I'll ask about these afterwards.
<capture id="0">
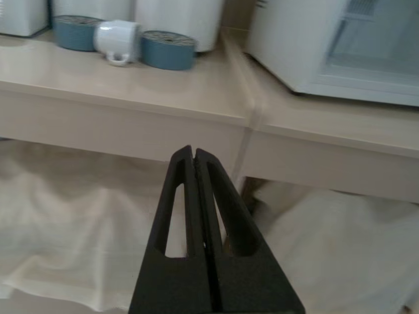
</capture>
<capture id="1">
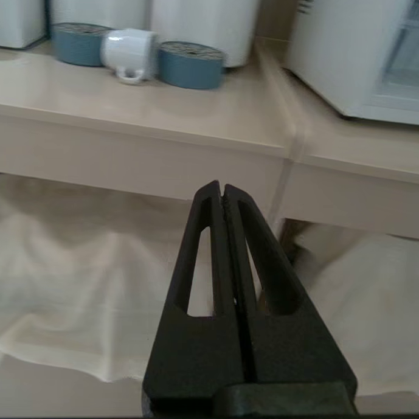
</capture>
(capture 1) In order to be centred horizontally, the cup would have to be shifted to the right.
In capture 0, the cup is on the left.
